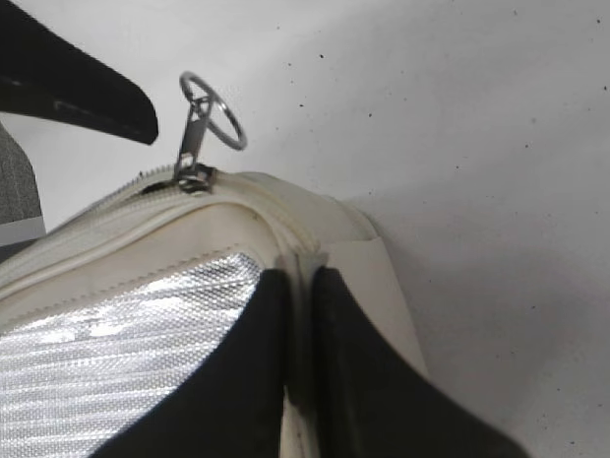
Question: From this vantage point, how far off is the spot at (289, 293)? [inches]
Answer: 4.2 in

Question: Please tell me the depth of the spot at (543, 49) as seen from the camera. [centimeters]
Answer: 21.5 cm

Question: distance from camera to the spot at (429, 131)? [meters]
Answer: 0.233 m

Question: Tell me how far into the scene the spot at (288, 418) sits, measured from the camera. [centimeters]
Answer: 10.2 cm

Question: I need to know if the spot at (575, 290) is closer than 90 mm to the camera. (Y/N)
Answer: N

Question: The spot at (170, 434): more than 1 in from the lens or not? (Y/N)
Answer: Y

